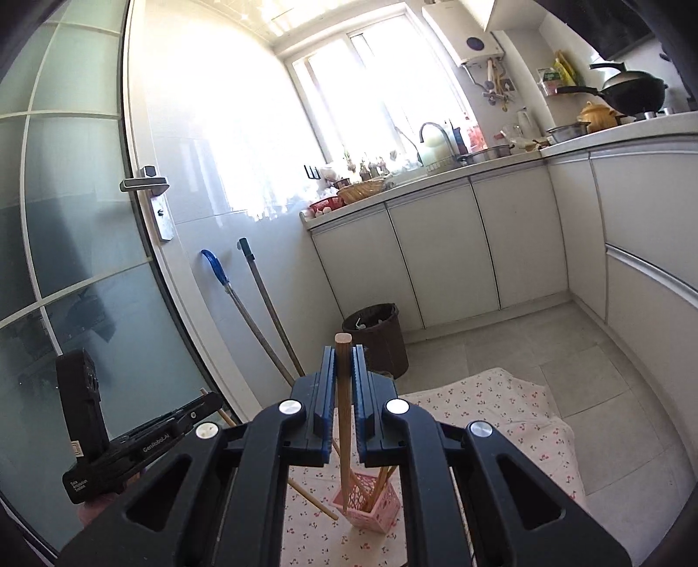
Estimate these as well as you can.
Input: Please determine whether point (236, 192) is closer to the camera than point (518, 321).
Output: Yes.
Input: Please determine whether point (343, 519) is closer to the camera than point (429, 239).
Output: Yes.
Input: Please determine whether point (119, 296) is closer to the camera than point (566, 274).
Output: Yes.
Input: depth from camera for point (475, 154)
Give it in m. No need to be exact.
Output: 1.12
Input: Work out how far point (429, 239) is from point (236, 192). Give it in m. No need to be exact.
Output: 0.83
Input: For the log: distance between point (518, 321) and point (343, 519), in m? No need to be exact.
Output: 1.20
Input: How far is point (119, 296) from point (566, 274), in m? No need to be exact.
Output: 1.62
